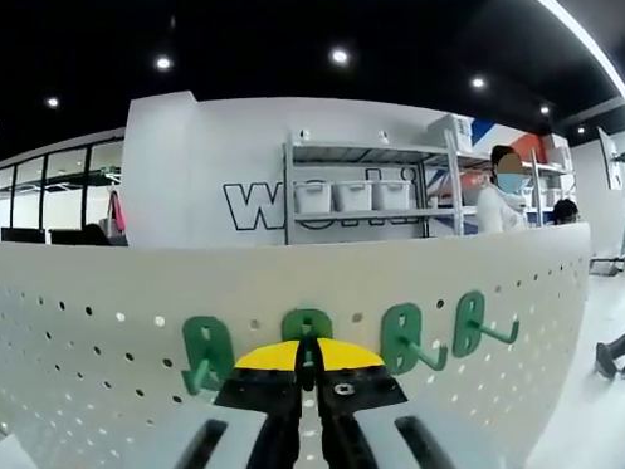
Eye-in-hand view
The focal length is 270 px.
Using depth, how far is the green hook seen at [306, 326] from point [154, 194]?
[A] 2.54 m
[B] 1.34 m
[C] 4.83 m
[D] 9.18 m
[A] 2.54 m
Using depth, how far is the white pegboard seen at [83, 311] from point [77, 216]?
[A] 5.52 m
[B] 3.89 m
[B] 3.89 m
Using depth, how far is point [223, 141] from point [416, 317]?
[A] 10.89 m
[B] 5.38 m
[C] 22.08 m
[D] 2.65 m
[D] 2.65 m
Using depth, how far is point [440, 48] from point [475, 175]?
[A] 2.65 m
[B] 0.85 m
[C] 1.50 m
[C] 1.50 m
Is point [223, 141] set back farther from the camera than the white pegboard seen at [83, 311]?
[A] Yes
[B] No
[A] Yes
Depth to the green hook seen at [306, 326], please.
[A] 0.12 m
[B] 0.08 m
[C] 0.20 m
[A] 0.12 m
